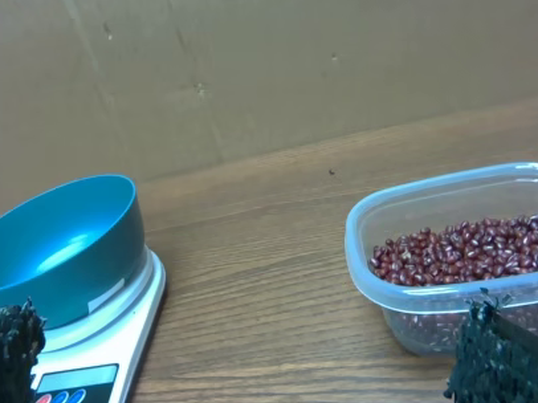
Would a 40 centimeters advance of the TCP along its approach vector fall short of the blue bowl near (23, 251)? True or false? False
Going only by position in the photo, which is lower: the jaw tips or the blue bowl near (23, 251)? The jaw tips
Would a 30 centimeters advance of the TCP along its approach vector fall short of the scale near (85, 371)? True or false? False
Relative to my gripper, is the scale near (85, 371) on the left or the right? Left
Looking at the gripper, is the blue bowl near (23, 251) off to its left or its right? Left
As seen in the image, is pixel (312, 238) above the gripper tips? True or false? True
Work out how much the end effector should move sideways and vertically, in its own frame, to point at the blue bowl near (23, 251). Left: 23.3 centimeters and down: 18.1 centimeters
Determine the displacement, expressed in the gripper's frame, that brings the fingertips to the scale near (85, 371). Left: 12.9 centimeters, down: 20.3 centimeters and forward: 15.9 centimeters
